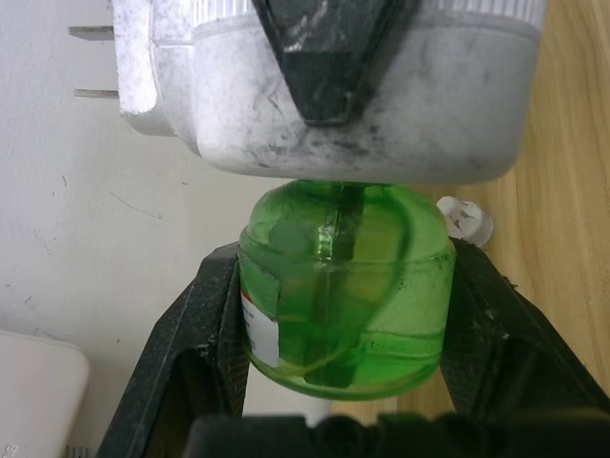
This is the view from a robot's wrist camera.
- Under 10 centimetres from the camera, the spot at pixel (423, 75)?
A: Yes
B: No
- A
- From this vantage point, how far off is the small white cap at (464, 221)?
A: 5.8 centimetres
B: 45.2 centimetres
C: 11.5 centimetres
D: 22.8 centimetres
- D
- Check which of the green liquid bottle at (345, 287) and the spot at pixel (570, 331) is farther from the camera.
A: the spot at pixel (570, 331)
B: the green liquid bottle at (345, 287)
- A
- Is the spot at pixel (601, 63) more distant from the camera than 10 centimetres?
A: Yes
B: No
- A
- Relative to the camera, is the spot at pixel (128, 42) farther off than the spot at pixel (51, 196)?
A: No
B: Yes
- A
